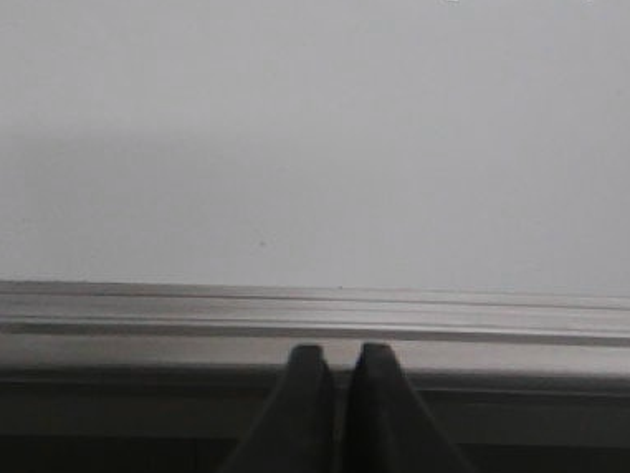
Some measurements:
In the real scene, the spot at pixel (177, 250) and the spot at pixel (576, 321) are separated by 9 cm, point to point.
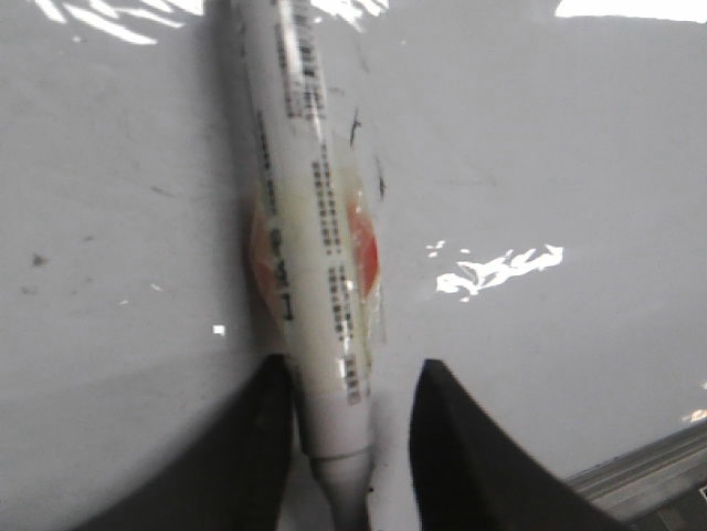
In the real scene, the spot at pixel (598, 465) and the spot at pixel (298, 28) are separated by 16 cm, point to point.
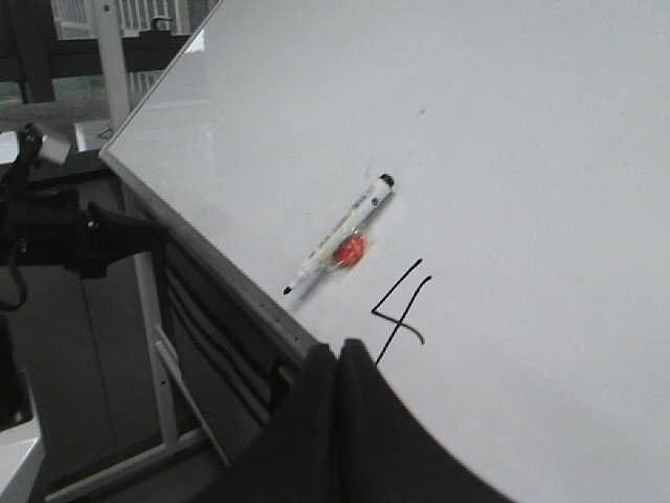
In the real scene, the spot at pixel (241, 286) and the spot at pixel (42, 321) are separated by 78 cm, point to point.
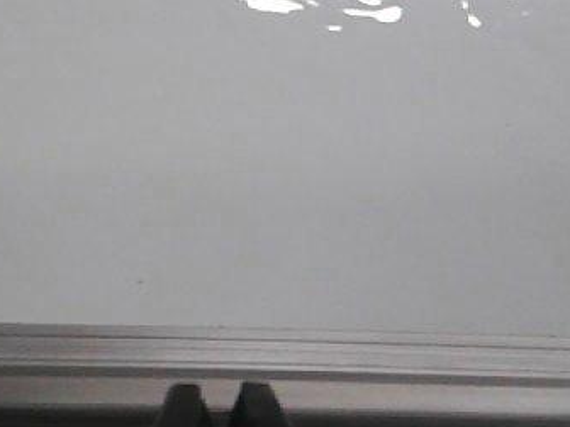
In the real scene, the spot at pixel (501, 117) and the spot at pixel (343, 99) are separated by 4 cm, point to point.
